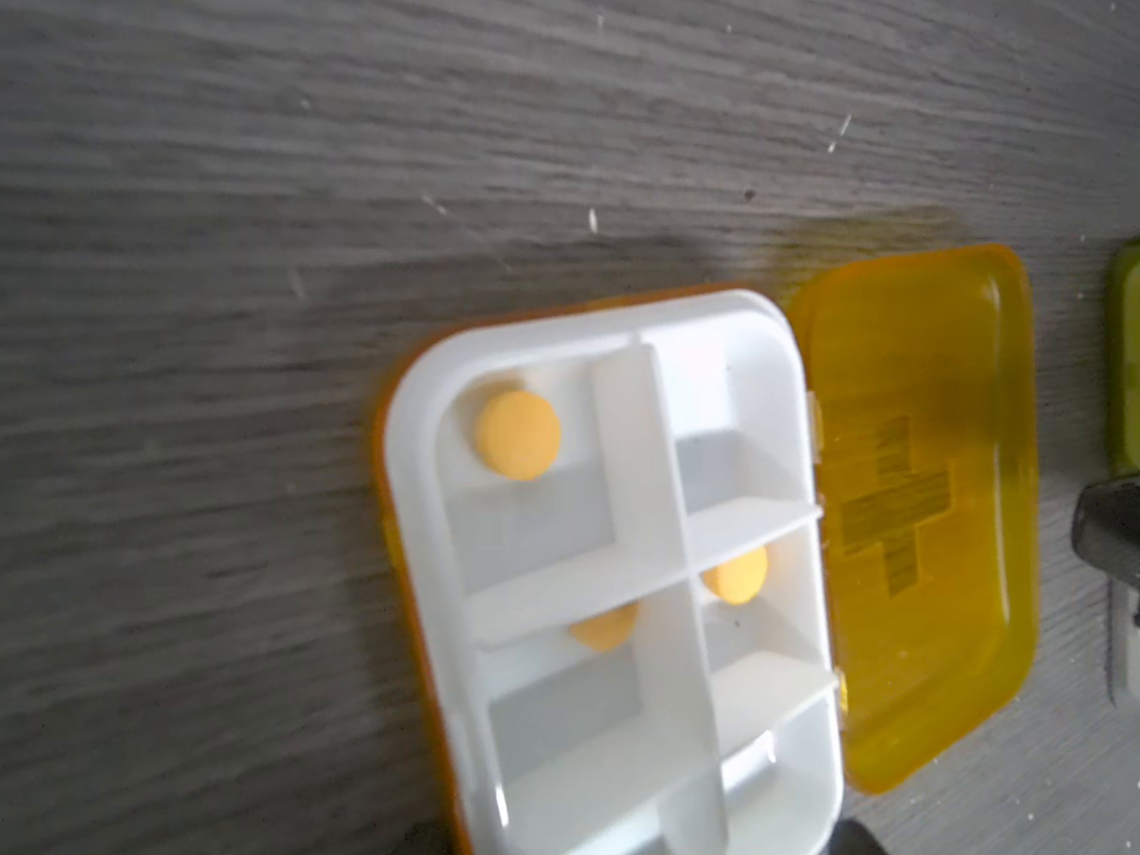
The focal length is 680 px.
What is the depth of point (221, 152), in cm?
7.5
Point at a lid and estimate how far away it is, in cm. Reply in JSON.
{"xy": [918, 344], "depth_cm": 13.8}
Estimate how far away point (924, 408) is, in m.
0.142
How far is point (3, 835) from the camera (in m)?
0.070
